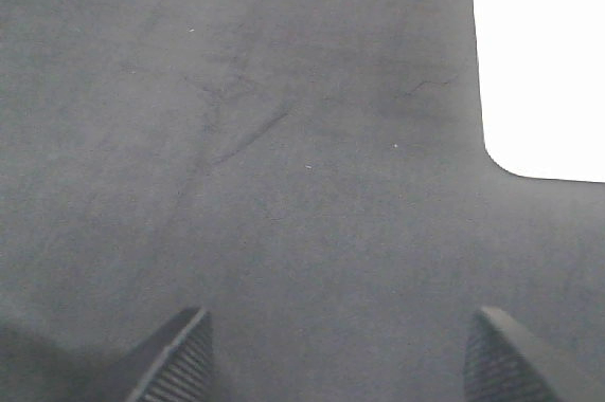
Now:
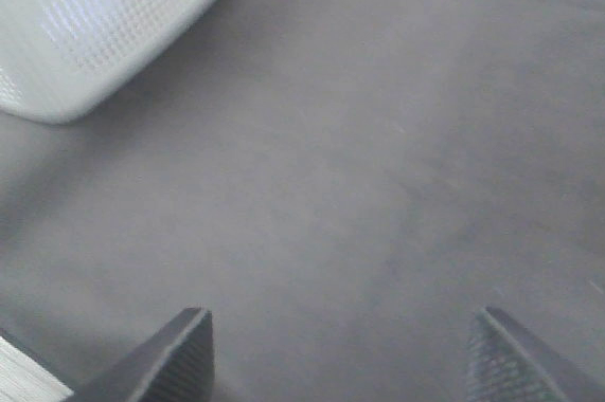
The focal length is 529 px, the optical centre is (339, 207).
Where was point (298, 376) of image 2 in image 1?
[104, 290]
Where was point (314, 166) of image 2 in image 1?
[98, 80]
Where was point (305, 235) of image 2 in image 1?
[97, 150]
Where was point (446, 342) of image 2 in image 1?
[262, 223]
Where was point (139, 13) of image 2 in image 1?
out of view
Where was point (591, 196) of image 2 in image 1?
[385, 68]
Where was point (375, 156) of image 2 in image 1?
[168, 60]
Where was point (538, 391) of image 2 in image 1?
on the gripper
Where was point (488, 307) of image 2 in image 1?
[300, 183]
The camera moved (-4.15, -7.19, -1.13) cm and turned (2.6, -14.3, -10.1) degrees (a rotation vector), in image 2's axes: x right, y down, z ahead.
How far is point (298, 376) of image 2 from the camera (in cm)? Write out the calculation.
Same point in image 1: (104, 290)
Lens distortion: small
Corrected for the turn = (104, 290) rotated by (-2.6, 14.3, 10.1) degrees = (236, 279)
Parallax in y = 279 - 376 = -97 px
Pixels from centre = 279 - 207 = 72 px
Depth = (focal length * move down - pixels from centre * move ahead) / parallax = (529 * (-7.19) - 72 * (-1.13)) / (-97) = (-3803.51 - (-81.36)) / (-97) = -3722.15 / (-97) = 38.4 cm
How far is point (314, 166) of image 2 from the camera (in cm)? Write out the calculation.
Same point in image 1: (98, 80)
Lens distortion: small
Corrected for the turn = (98, 80) rotated by (-2.6, 14.3, 10.1) degrees = (266, 87)
Parallax in y = 87 - 166 = -79 px
Pixels from centre = 87 - 207 = -120 px
Depth = (focal length * move down - pixels from centre * move ahead) / parallax = (529 * (-7.19) - (-120) * (-1.13)) / (-79) = (-3803.51 - 135.6) / (-79) = -3939.11 / (-79) = 49.9 cm
